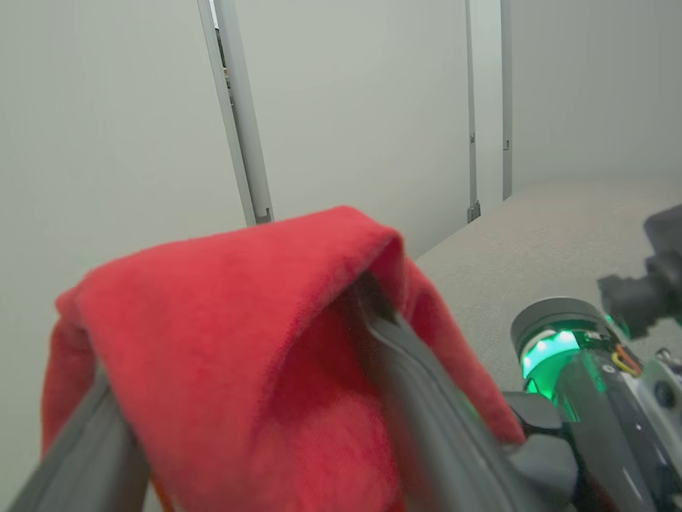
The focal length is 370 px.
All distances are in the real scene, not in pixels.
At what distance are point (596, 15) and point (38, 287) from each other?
1.477 meters

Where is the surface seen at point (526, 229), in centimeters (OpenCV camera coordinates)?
(38.3, -5.5, 83.0)

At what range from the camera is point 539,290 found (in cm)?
59.6

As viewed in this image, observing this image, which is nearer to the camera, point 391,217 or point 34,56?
point 34,56

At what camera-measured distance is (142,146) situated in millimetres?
561

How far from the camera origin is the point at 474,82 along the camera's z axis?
143.2cm

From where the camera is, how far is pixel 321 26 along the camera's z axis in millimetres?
824

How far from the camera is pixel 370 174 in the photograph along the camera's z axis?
1.055 meters

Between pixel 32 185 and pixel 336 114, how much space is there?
667 millimetres

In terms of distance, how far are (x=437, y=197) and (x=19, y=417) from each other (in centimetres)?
130.5

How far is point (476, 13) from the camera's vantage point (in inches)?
51.93

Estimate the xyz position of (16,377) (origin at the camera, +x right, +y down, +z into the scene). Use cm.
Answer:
(-46.4, 17.7, 46.2)

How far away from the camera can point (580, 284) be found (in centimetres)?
60.0

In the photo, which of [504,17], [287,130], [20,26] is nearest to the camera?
[20,26]

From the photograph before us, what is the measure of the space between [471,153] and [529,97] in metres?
0.294

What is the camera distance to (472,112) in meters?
1.483

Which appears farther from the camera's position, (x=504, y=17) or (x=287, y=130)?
(x=504, y=17)

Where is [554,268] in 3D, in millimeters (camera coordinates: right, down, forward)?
(345, 20, 653)

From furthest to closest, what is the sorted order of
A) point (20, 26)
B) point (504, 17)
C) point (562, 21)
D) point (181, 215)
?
point (504, 17) → point (562, 21) → point (181, 215) → point (20, 26)

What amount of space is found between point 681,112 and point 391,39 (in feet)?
2.584

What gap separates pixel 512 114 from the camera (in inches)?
54.07

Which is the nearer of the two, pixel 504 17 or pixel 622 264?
pixel 622 264

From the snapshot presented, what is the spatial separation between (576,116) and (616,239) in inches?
27.17
